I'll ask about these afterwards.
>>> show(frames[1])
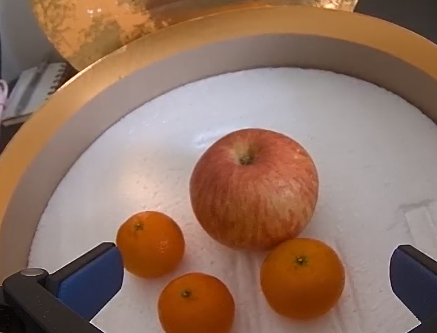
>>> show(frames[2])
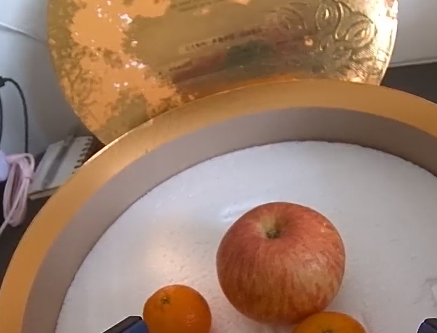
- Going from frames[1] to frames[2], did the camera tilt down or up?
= up
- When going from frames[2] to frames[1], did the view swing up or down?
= down
